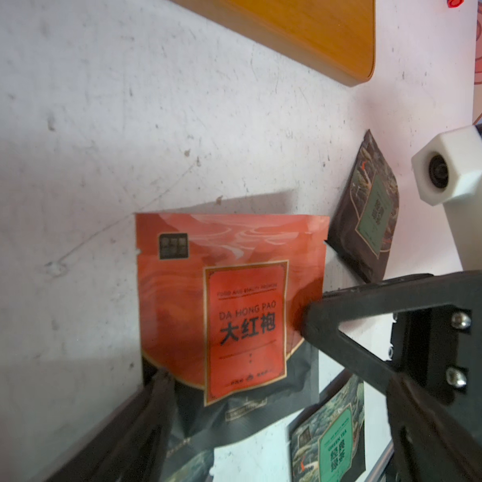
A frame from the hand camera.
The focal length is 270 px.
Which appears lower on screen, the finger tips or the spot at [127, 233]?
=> In the photo, the finger tips appear lower than the spot at [127, 233].
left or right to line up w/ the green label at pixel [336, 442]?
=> I'm going with right.
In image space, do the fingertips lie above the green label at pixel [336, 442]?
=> Yes.
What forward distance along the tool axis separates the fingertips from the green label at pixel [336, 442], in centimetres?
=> Roughly 3.8 cm ahead of the tips.
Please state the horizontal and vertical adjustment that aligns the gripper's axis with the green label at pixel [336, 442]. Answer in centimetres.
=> It's 3.7 cm to the right and 10.5 cm down.
